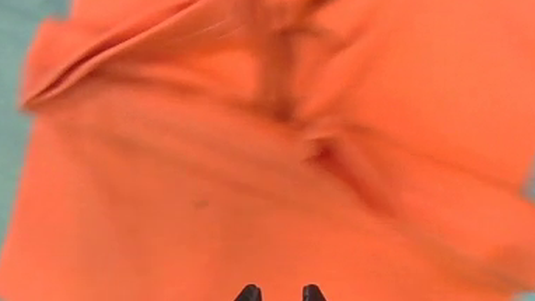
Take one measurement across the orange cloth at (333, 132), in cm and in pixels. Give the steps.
Real size: about 21.4 cm
Endpoints: (31, 49), (525, 185)
Size in the image = sqrt((525 - 31)^2 + (185 - 49)^2) = 512 px
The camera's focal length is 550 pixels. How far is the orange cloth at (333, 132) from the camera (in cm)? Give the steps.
Distance from the camera = focal length * real size / size in the image = 550 * 21.4 / 512 = 23.0 cm
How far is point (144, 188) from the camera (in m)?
0.254
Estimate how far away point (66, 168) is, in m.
0.264
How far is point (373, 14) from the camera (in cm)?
21.1
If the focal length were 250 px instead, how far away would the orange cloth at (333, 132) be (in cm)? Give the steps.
Distance from the camera = focal length * real size / size in the image = 250 * 21.4 / 512 = 10.4 cm
